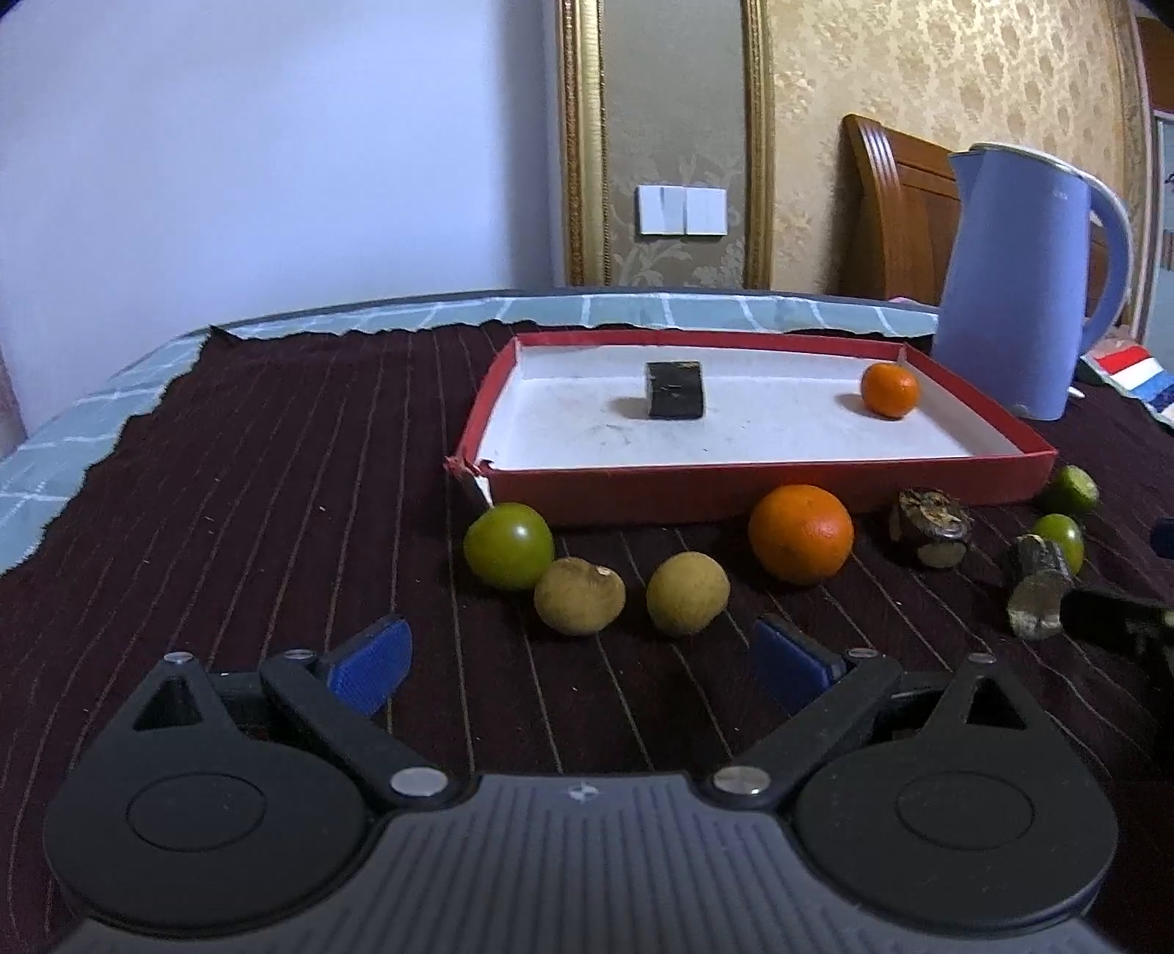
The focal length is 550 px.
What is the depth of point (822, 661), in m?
0.099
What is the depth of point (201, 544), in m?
0.233
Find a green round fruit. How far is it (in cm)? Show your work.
Pixel: (507, 541)
Edges: (480, 578), (541, 516)
Apparent size = √((541 - 480)² + (578 - 516)²) = 87 px
Physical size ≈ 3.2 cm
Distance from the camera = focal length × physical size / apparent size = 550 × 3.2 / 87 = 20.2 cm
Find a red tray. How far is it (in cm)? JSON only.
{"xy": [560, 435], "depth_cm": 31.3}
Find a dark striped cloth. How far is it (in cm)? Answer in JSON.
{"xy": [283, 505], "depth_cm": 26.4}
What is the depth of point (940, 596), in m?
0.195
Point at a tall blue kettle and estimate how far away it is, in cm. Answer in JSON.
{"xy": [1012, 329], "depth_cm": 33.6}
